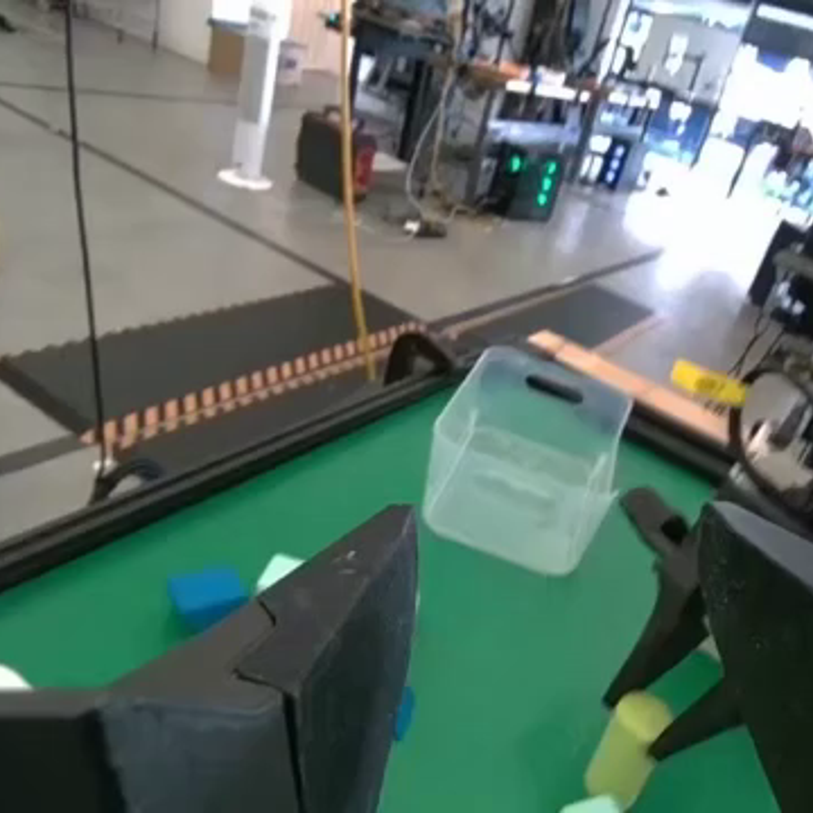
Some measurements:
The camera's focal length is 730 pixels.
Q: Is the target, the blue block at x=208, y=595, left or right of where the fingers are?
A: left
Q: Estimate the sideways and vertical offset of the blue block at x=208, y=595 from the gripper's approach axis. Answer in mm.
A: 177 mm left and 186 mm down
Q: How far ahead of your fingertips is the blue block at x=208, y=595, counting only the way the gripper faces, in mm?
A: about 261 mm
